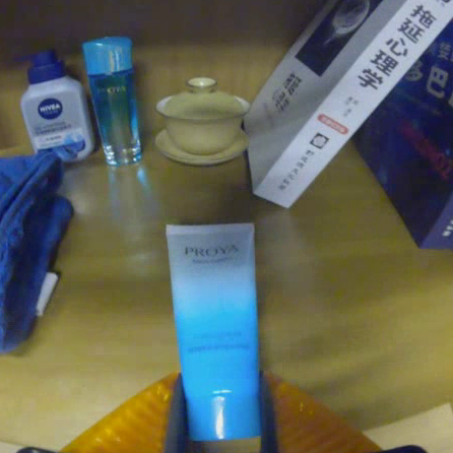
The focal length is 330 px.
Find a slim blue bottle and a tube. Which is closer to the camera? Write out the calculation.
Slim blue bottle: at (107, 51), depth ~ 19.9 cm
Tube: at (210, 249), depth ~ 13.5 cm
Depths: 13.5 < 19.9
Answer: tube
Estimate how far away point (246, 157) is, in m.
0.311
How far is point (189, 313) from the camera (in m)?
0.136
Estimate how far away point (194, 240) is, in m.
0.135
